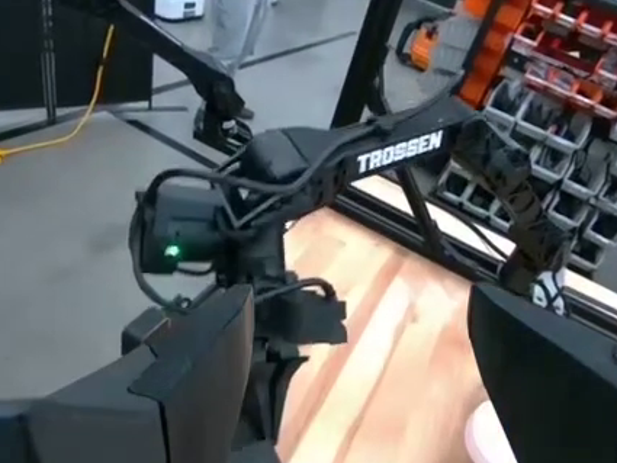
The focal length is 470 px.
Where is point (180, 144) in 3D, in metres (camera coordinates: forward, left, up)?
(2.414, 0.658, 0.450)

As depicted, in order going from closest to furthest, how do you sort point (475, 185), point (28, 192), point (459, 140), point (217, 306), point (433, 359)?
point (217, 306)
point (459, 140)
point (433, 359)
point (28, 192)
point (475, 185)

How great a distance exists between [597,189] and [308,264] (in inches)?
72.90

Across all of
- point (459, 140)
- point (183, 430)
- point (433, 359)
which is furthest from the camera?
point (433, 359)

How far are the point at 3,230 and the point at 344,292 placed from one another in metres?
1.518

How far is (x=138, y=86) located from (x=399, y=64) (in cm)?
247.3

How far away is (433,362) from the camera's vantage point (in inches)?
24.33

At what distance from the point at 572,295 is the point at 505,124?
4.941 ft

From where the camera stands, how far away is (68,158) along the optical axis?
6.813 feet

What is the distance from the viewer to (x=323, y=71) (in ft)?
12.158

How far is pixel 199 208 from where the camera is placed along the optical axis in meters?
0.381

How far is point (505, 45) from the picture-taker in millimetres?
2099

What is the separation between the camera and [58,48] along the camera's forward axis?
2.107m

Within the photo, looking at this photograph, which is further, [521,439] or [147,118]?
[147,118]

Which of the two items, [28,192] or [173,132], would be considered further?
[173,132]

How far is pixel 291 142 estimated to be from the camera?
0.397 m

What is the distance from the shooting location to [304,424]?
1.650 feet

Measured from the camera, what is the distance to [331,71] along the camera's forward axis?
3.754m

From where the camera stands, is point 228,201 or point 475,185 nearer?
point 228,201

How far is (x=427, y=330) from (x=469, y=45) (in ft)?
7.104

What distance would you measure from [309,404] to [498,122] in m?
1.949

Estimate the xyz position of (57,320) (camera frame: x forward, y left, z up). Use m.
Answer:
(1.459, 0.779, -0.274)

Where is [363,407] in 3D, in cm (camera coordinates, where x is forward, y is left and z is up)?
(53.9, -6.3, -20.1)
